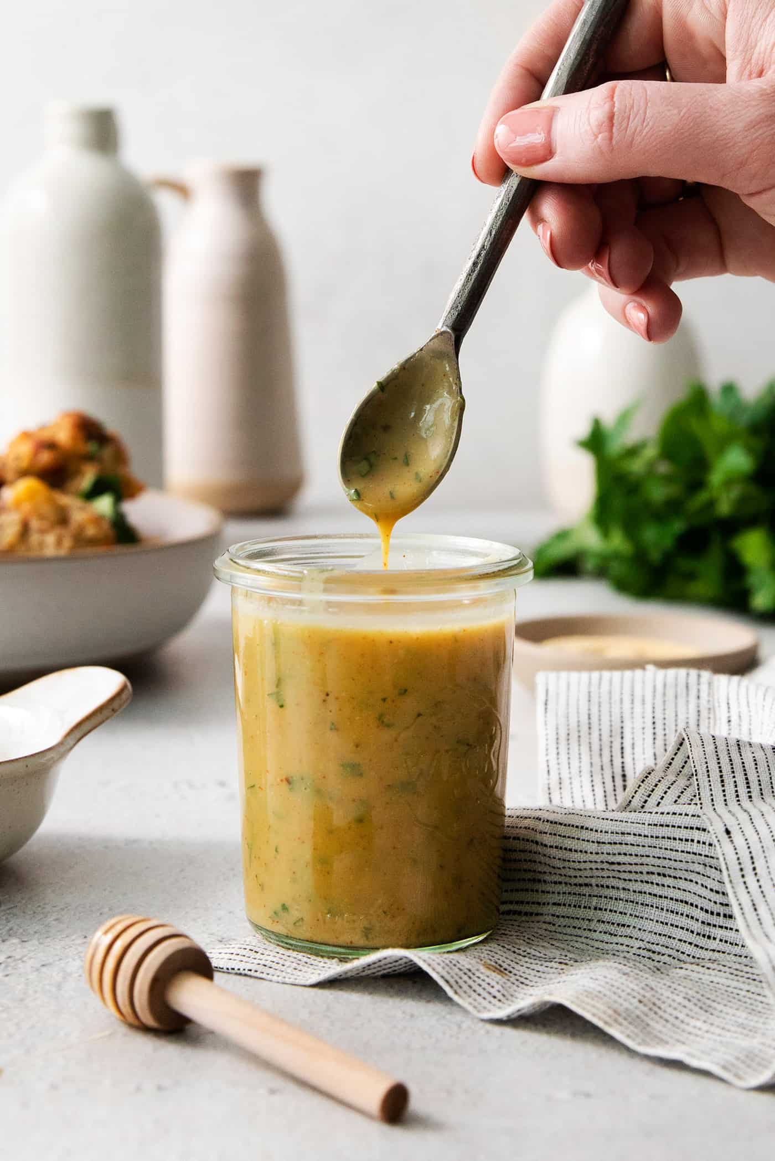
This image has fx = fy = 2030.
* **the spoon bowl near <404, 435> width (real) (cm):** 3
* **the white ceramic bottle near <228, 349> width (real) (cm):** 6
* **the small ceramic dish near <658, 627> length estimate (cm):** 8
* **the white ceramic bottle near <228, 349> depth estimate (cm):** 102
